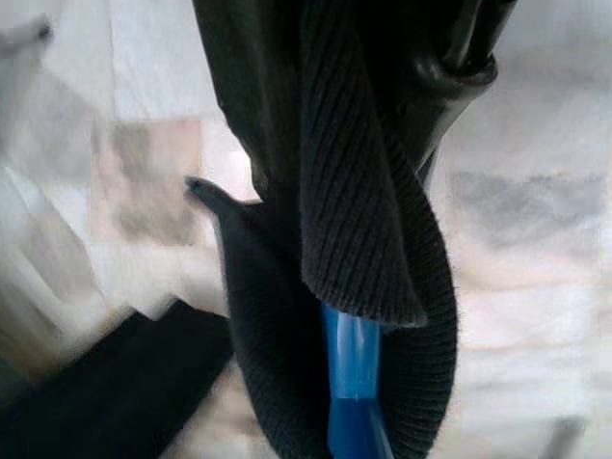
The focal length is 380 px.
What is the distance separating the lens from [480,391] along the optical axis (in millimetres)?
849

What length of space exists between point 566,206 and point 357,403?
0.726 meters

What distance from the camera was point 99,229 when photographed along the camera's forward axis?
100.9 cm

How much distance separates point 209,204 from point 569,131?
68.0 cm

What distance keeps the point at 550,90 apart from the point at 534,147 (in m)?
0.090

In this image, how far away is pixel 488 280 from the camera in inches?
29.45

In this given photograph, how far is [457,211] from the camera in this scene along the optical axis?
0.714 metres

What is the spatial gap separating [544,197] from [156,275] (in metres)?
0.899

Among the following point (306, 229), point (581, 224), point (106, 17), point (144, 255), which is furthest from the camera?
point (144, 255)

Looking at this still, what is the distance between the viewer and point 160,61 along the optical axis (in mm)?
799

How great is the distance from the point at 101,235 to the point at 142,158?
0.273 meters

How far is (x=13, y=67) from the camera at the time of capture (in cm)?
91.9

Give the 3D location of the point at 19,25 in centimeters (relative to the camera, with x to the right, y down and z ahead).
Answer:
(-65.2, -46.4, 87.5)

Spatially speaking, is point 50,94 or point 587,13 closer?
point 587,13

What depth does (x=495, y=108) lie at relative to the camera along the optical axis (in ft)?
2.073

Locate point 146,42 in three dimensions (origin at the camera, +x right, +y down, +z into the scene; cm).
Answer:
(-32.9, -38.6, 79.3)

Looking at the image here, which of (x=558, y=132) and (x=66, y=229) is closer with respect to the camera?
(x=558, y=132)

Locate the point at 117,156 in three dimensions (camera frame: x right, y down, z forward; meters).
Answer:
(-0.449, -0.173, 0.910)

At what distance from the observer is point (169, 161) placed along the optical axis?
873 millimetres

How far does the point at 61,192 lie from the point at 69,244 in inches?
6.02

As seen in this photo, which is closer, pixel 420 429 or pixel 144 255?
pixel 420 429

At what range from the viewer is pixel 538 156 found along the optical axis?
639 mm

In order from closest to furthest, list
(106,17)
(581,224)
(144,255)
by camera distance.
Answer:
(581,224) < (106,17) < (144,255)
